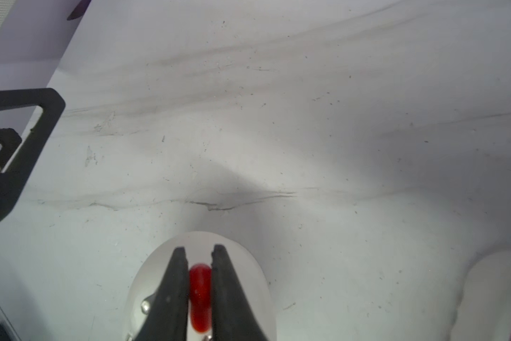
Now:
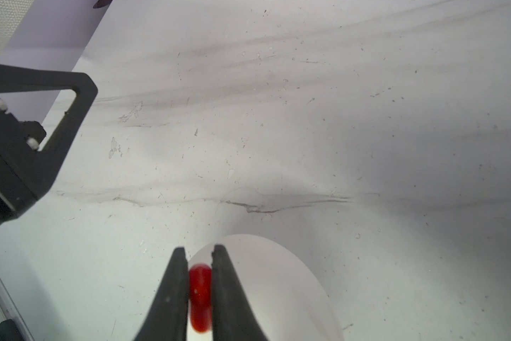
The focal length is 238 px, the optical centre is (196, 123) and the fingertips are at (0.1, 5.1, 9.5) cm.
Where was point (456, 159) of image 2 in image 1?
[380, 154]
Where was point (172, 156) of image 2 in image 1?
[142, 162]
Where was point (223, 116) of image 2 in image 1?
[187, 123]
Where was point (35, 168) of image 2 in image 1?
out of view
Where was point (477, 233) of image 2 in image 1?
[395, 218]
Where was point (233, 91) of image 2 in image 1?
[195, 99]
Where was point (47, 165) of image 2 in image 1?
[9, 186]
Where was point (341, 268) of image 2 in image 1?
[286, 255]
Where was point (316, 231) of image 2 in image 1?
[266, 223]
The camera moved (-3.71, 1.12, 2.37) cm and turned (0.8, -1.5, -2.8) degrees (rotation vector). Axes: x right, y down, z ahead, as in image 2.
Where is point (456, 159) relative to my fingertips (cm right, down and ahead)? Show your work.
In image 1: (380, 154)
Lens distortion: small
With the camera's turn undone = (380, 154) rotated by (-0.8, 1.5, 2.8) degrees = (389, 167)
Disparity in x = 389 − 456 = -67 px
Pixels from centre = 389 − 196 = 193 px
Depth = (focal length × move right − pixels from centre × move ahead) / disparity = (238 × (-3.71) − 193 × 2.37) / (-67) = (-882.98 − 457.41) / (-67) = -1340.39 / (-67) = 20.0 cm
Right of the camera ≈ 21.9 cm
Down from the camera ≈ 2.8 cm
Offset = (right, down, depth) − fingertips = (21.9, 2.8, 20.0) − (0.1, 5.1, 9.5) = (21.8, -2.3, 10.5) cm
Between the fingers? no
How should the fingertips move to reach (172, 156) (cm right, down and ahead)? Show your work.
In image 1: (142, 162)
Lens distortion: small
With the camera's turn undone = (142, 162) rotated by (-0.8, 1.5, 2.8) degrees = (146, 163)
Disparity in x = 146 − 172 = -26 px
Pixels from centre = 146 − 196 = -50 px
Depth = (focal length × move right − pixels from centre × move ahead) / disparity = (238 × (-3.71) − (-50) × 2.37) / (-26) = (-882.98 − (-118.5)) / (-26) = -764.48 / (-26) = 29.4 cm
Right of the camera ≈ -3.0 cm
Down from the camera ≈ 3.8 cm
Offset = (right, down, depth) − fingertips = (-3.0, 3.8, 29.4) − (0.1, 5.1, 9.5) = (-3.1, -1.3, 19.9) cm
Between the fingers? no
